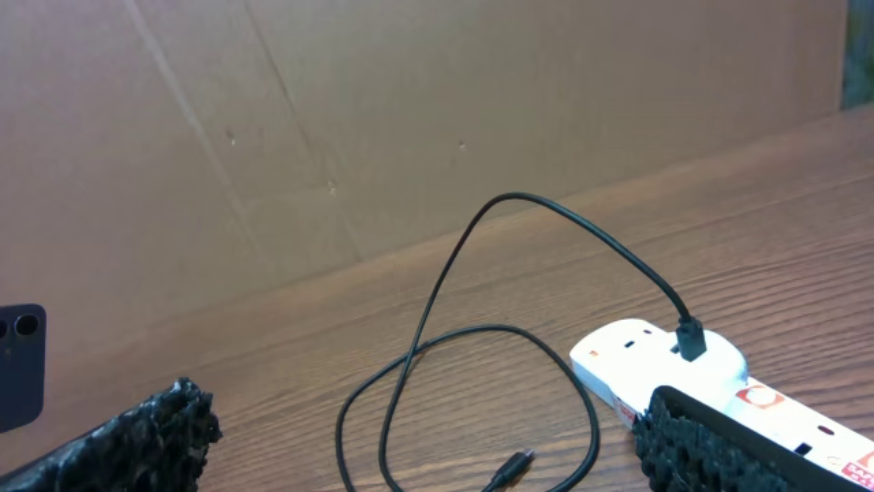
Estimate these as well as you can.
(1) Estimate where the phone is relative to the camera in 3D, returning x, y, z in centimeters with axes x right, y down, z forward.
Solution: (-24.8, 4.5, 26.5)
(2) Measured from the camera, what are the coordinates of the white power strip along x right, y down, z forward? Please use centimeters.
Solution: (12.7, 7.6, 28.9)
